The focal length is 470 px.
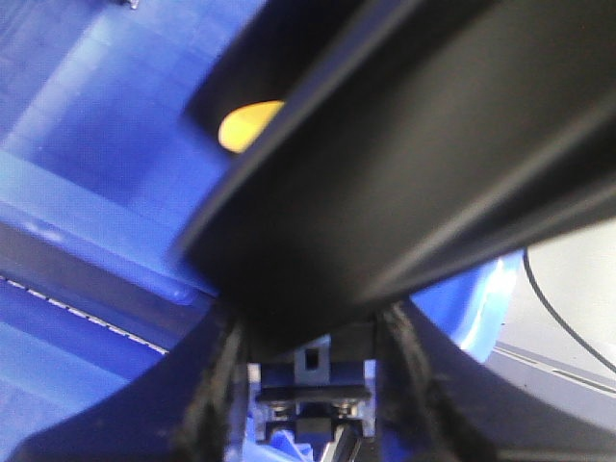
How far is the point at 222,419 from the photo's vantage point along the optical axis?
0.061m

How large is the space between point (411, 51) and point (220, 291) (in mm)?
62

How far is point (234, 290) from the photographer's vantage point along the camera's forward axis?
10.1cm

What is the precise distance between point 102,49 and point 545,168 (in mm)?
339

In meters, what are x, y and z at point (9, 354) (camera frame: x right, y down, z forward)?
(-0.096, 0.046, 0.153)

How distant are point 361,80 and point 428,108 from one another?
0.013m

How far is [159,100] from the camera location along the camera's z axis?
336 millimetres

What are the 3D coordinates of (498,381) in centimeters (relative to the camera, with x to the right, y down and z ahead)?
(3.0, 2.7, 7.7)

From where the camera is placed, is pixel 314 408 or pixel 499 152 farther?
pixel 314 408

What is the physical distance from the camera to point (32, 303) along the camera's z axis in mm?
178

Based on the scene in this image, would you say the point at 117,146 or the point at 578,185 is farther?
the point at 117,146

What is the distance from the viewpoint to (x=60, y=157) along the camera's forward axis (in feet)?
1.039

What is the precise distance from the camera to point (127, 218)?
166 mm

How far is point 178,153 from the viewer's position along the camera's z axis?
33.1cm

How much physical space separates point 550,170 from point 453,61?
0.072 ft

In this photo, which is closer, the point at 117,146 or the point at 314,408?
the point at 314,408

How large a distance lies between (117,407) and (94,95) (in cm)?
30.8

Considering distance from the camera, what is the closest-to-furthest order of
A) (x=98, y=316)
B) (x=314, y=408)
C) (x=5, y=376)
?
1. (x=314, y=408)
2. (x=5, y=376)
3. (x=98, y=316)

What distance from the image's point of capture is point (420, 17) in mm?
76

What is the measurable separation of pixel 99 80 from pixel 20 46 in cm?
5.6

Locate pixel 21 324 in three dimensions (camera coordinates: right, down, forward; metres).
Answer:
(-0.096, 0.038, 0.160)

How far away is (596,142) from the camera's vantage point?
69mm

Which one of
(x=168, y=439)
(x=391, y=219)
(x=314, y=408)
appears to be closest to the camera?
(x=168, y=439)
